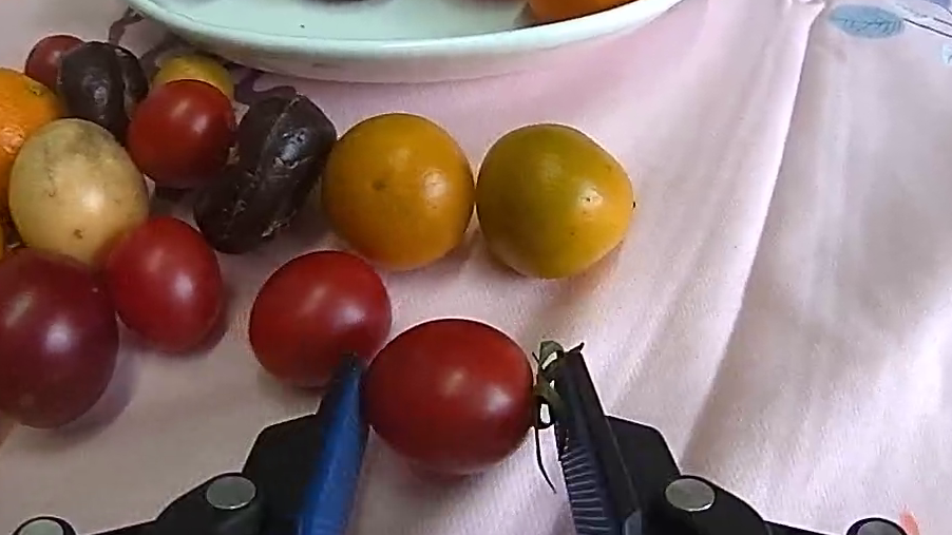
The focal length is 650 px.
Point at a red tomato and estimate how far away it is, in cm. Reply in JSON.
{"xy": [450, 394], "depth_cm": 11.0}
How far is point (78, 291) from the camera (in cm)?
12.8
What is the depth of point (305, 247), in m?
0.17
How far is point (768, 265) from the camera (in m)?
0.16
